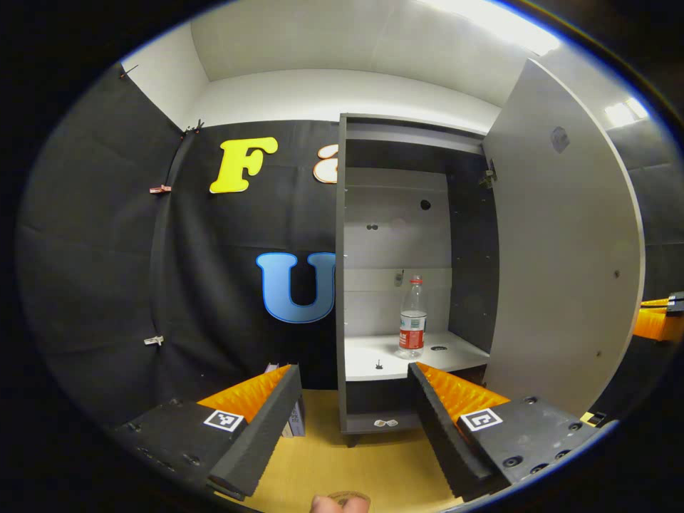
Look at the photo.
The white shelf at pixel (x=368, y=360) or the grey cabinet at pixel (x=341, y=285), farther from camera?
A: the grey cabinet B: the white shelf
B
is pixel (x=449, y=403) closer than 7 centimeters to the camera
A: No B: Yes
A
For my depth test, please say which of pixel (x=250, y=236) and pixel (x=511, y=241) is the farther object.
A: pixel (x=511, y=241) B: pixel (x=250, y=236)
B
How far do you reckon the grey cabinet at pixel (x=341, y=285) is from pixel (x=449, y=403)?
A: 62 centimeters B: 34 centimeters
B
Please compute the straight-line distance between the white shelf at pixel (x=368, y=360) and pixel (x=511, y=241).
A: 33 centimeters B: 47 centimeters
B
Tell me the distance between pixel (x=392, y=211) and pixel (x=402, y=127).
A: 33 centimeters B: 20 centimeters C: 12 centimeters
A
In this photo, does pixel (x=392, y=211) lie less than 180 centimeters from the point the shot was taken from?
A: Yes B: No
A
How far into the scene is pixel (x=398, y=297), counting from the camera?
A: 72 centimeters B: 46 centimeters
A
